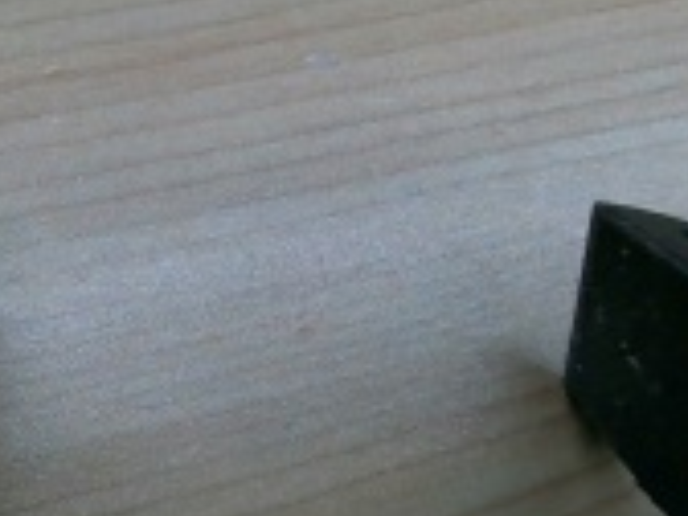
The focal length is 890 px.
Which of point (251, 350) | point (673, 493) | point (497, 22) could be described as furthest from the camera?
point (497, 22)

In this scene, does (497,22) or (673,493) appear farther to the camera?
(497,22)

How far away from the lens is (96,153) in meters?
0.11

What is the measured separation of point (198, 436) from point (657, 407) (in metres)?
0.05

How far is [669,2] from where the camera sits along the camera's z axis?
142 mm

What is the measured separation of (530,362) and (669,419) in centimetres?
2.8

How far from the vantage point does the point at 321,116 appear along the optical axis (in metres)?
0.12

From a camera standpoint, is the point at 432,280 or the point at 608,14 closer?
the point at 432,280

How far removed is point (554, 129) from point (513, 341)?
33 millimetres

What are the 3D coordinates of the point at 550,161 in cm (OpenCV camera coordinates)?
(2.7, -1.3, 12.5)

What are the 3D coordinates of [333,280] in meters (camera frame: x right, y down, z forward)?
(-0.002, 0.003, 0.112)

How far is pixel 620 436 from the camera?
0.10m

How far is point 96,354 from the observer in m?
0.10

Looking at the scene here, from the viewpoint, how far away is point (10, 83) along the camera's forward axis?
11.6cm

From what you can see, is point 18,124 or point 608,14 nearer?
point 18,124

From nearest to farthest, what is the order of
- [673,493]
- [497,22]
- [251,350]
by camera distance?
[673,493], [251,350], [497,22]

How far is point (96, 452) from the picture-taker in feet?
0.32

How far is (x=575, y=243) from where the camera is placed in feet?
0.39

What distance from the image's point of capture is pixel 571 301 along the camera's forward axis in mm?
117

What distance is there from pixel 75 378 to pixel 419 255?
0.148 feet

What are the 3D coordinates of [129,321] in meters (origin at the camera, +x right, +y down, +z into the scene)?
(-0.026, 0.008, 0.105)
